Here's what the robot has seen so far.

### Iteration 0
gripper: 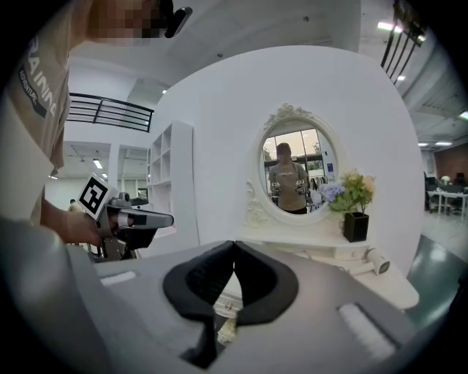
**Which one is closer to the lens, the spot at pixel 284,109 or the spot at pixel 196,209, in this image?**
The spot at pixel 284,109.

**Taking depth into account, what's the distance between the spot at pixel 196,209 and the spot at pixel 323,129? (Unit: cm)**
~127.3 cm.


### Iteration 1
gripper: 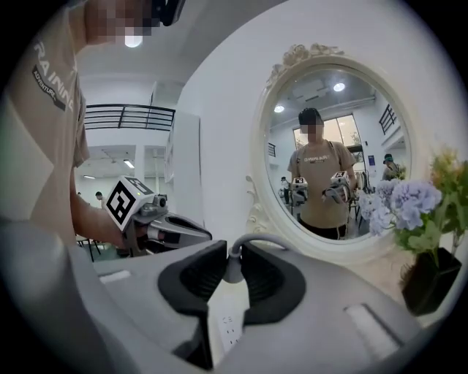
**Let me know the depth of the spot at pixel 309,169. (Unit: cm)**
~30.6 cm.

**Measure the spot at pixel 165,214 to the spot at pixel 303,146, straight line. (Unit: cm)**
~42.4 cm.

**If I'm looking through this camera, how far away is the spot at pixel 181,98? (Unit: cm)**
~210.8 cm.

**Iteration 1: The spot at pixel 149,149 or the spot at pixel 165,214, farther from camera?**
The spot at pixel 149,149.

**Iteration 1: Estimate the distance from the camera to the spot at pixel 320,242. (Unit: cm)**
~26.0 cm.

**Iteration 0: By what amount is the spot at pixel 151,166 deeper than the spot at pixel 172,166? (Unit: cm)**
~34.4 cm.

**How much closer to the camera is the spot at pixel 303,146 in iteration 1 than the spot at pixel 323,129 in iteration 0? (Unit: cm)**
15.3 cm.

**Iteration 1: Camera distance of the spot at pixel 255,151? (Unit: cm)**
~41.8 cm.

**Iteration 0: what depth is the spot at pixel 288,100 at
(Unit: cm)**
~55.8 cm.

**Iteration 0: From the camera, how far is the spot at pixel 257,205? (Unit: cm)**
~70.1 cm.

